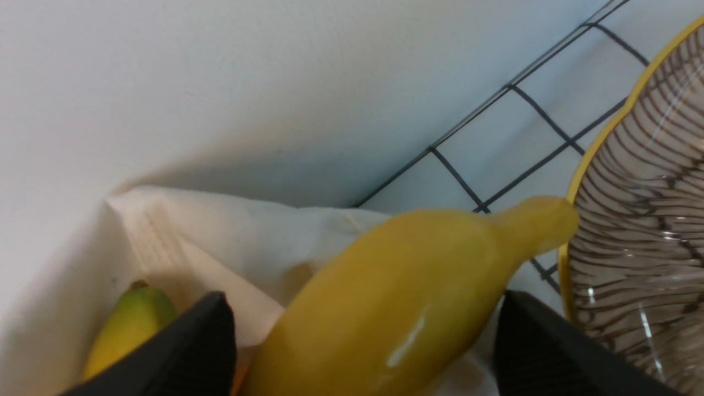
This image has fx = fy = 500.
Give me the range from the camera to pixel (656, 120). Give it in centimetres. 19.2 cm
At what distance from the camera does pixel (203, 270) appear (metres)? 0.160 m
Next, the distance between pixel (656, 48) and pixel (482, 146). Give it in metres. 0.089 m
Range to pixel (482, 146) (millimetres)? 235 mm
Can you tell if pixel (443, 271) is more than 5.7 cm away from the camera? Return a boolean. true
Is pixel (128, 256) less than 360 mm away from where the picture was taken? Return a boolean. true
